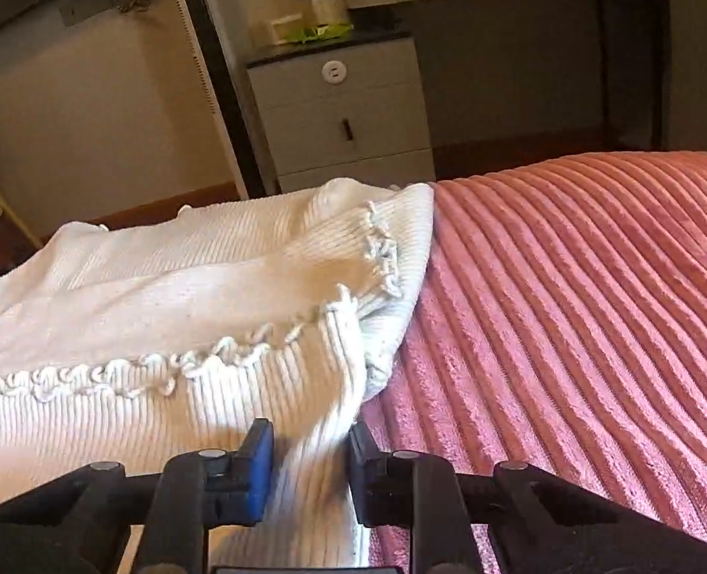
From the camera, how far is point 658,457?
0.14m

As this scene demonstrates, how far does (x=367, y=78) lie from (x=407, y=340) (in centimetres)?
100.1

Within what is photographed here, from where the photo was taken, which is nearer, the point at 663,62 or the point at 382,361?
the point at 382,361

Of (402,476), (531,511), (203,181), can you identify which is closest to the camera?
(531,511)

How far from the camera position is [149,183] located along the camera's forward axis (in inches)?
65.97

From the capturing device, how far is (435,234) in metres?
0.28

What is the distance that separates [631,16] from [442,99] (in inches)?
27.49

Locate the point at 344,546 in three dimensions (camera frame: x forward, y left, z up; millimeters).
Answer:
(116, 1, -68)

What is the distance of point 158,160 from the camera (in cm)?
162.6

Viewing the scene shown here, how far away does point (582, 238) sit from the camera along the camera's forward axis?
0.789ft

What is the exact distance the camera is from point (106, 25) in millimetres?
1334

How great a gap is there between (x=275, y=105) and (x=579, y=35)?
105.7cm

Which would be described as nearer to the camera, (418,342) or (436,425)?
(436,425)

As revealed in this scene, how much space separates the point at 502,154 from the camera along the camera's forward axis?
1.54 meters

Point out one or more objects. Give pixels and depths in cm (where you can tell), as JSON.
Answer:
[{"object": "knit", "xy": [314, 465], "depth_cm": 13.3}, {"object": "pink bedspread", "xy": [630, 346], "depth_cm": 17.7}, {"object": "frilled hem", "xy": [143, 376]}]

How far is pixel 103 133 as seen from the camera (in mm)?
1549

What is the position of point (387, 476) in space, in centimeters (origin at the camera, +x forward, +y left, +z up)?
(9.7, -0.8, -3.9)

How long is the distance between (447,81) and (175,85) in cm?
89.7
